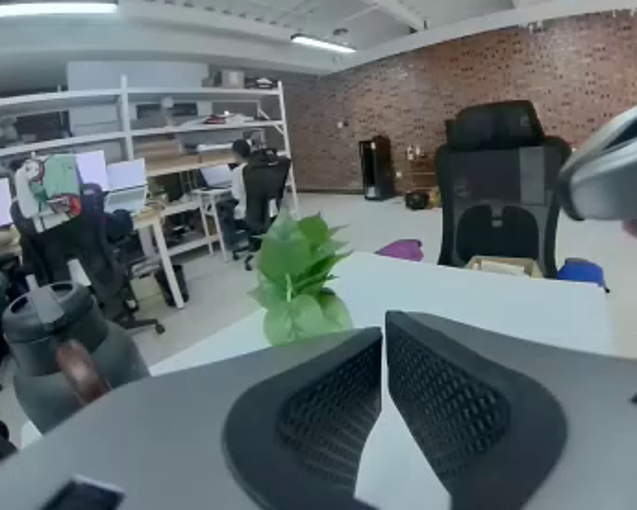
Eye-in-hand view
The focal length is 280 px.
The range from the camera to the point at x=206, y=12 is 2.54 m.
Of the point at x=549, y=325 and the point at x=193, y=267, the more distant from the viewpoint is the point at x=193, y=267.
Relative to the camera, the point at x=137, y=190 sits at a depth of 2.15 m.
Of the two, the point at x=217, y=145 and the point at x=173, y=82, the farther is the point at x=173, y=82.
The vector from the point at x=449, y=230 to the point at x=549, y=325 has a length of 0.74 m.
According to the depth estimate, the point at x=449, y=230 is 1.05 m from the camera.
